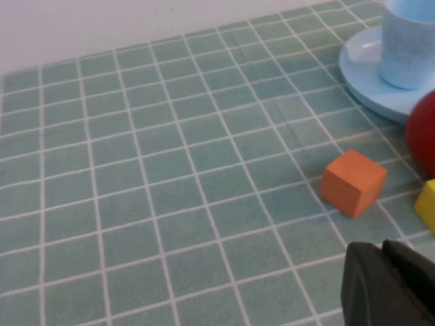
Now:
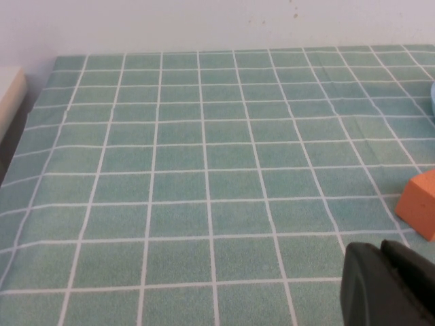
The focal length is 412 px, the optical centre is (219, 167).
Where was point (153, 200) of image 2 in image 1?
[102, 227]
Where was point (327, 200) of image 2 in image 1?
[261, 194]
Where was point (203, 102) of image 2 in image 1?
[130, 110]
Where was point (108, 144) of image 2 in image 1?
[46, 175]
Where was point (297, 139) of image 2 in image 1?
[226, 134]
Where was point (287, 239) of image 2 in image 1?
[231, 242]
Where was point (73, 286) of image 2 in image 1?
out of view
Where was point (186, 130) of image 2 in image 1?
[120, 145]
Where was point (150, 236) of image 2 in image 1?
[106, 266]
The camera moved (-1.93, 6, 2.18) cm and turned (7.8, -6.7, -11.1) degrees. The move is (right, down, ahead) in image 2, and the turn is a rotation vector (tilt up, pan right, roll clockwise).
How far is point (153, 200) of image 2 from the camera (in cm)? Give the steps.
In image 1: (102, 227)
Lens distortion: small
With the camera's turn undone = (102, 227) rotated by (-7.8, 6.7, 11.1) degrees = (135, 264)
Disparity in y = 264 − 200 = 64 px
Pixels from centre = 264 − 167 = 97 px
Depth = (focal length × move down − pixels from centre × move ahead) / disparity = (412 × 6 − 97 × 2.18) / 64 = (2472 − 211.46) / 64 = 2260.54 / 64 = 35.3 cm
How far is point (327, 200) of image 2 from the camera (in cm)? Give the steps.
In image 1: (261, 194)
Lens distortion: small
With the camera's turn undone = (261, 194) rotated by (-7.8, 6.7, 11.1) degrees = (300, 265)
Disparity in y = 265 − 200 = 65 px
Pixels from centre = 265 − 167 = 98 px
Depth = (focal length × move down − pixels from centre × move ahead) / disparity = (412 × 6 − 98 × 2.18) / 65 = (2472 − 213.64) / 65 = 2258.36 / 65 = 34.7 cm
